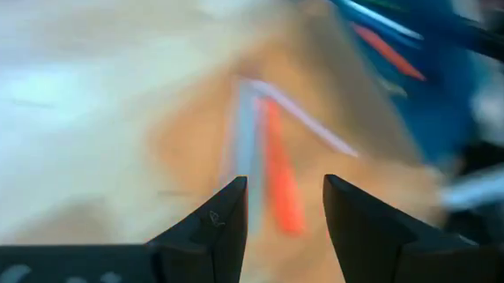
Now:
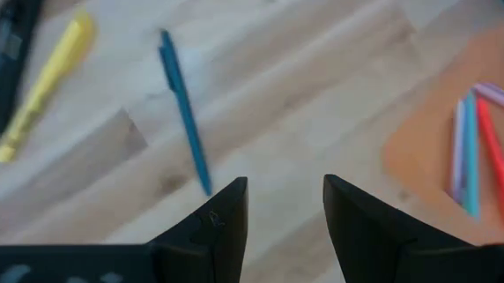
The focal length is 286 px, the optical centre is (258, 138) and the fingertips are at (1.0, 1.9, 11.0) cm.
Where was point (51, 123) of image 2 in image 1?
out of view
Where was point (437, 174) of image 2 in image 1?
[206, 171]
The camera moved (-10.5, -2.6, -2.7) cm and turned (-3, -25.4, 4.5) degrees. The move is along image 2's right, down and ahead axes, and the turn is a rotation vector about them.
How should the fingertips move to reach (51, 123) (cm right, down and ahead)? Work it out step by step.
Match in image 1: out of view, so can't triangulate
Depth by eye ≈ 23.2 cm
Right of the camera ≈ -17.0 cm
Down from the camera ≈ -1.2 cm
Offset = (right, down, depth) - fingertips = (-17.0, -1.2, 23.2) - (1.0, 1.9, 11.0) = (-18.0, -3.1, 12.2) cm
Between the fingers? no
